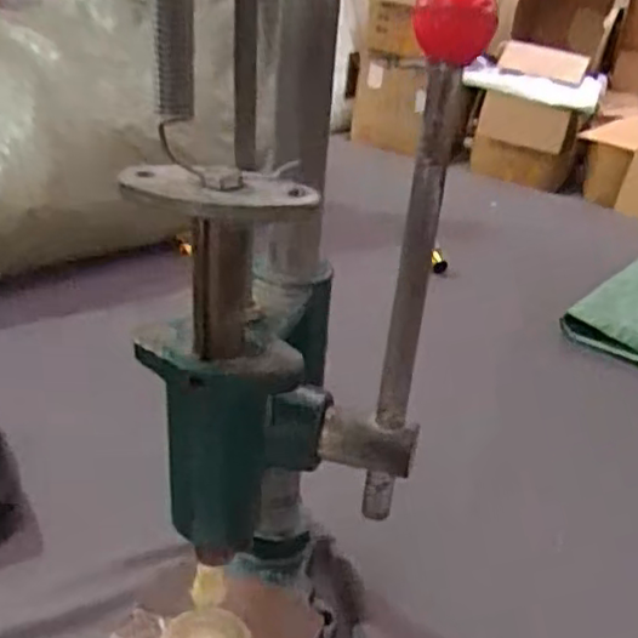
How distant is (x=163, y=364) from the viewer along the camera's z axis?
0.35 meters

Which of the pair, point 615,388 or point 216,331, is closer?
point 216,331

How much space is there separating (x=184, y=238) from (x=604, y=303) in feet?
1.60

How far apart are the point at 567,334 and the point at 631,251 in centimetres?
36.5

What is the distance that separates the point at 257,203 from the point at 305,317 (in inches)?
4.62

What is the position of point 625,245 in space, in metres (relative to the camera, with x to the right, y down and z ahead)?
(0.458, -0.110, 1.159)

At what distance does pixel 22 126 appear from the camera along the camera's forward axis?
2.848ft

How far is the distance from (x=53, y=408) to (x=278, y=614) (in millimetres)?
435

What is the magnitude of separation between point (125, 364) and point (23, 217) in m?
0.18

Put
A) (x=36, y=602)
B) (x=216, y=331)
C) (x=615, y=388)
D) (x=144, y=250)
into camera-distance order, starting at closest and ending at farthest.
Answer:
(x=216, y=331) → (x=36, y=602) → (x=615, y=388) → (x=144, y=250)

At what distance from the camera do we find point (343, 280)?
1.04 meters

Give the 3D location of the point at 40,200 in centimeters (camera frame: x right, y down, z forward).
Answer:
(-28.1, -11.9, 84.2)

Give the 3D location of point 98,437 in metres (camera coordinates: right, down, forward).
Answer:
(-0.229, 0.125, 0.853)

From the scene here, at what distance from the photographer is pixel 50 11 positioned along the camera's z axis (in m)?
1.02

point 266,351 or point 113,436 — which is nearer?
point 266,351

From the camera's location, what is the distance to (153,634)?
46.3 centimetres

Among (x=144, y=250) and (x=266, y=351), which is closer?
(x=266, y=351)

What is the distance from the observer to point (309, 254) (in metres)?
0.41

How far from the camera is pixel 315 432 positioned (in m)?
0.38

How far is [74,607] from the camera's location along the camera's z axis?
510mm

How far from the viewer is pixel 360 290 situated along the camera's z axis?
104.3cm

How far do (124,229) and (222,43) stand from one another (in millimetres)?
292

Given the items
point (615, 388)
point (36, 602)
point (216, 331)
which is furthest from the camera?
point (615, 388)
